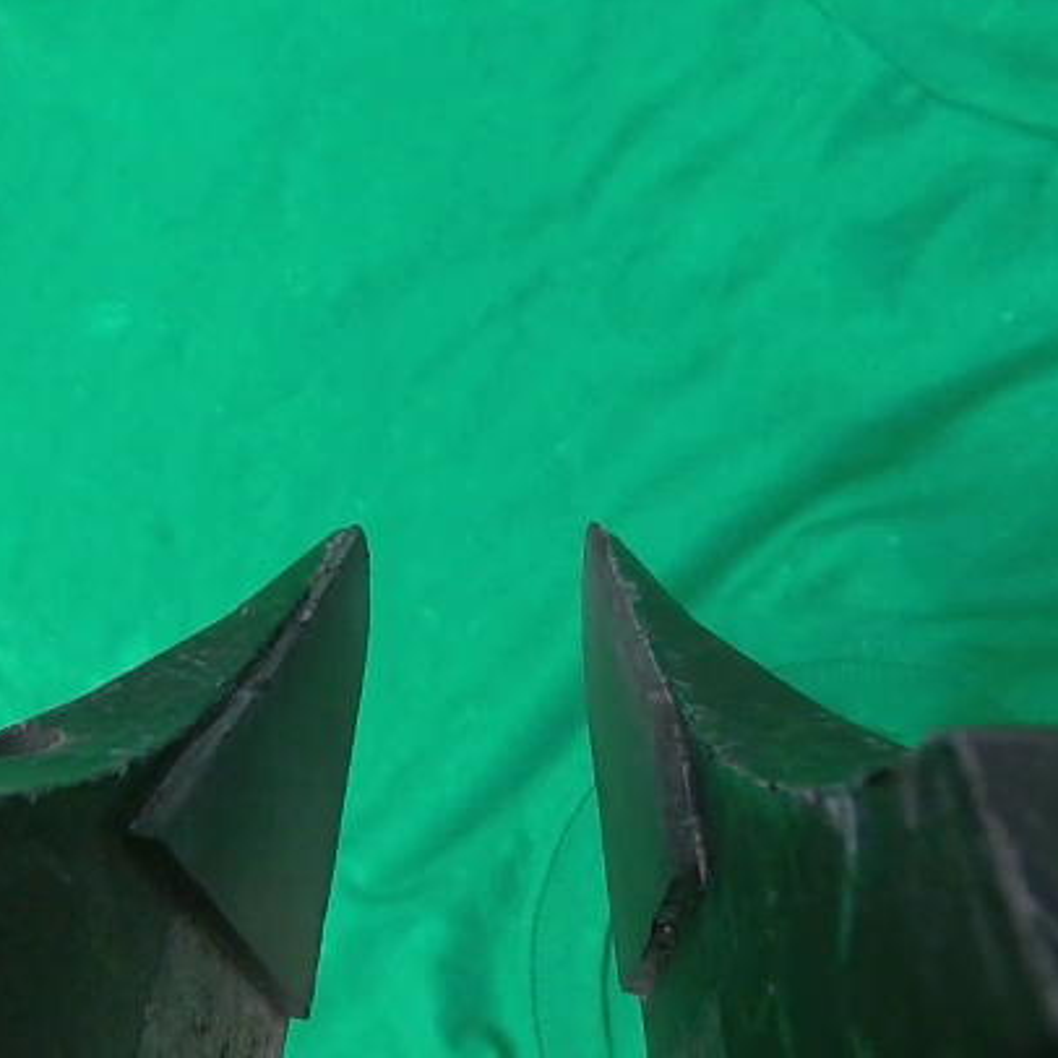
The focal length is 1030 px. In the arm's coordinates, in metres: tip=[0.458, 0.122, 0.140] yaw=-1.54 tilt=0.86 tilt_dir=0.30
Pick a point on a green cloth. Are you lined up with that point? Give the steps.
Green cloth: at (803, 196)
Going straight down, the gripper lands at: (634, 473)
Gap right in the image ≈ 0.041 m
Gap up in the image ≈ 0.068 m
Image right, in the arm's axes = (cos(yaw), sin(yaw)) = (cos(-1.54), sin(-1.54)) = (0.031, -1.000)
Image up, in the arm's axes = (-sin(yaw), cos(yaw)) = (1.000, 0.031)
Move = gap right * image right + gap up * image up = 0.041 * (0.031, -1.000) + 0.068 * (1.000, 0.031) = (0.069, -0.039) m
Target = tip + move = (0.458, 0.122) + (0.069, -0.039) = (0.527, 0.083) m
Length of the move = sqrt(0.069^2 + (-0.039)^2) = 0.079 m
Lined up (within 0.02 m)? 0.079 >= 0.02, so no
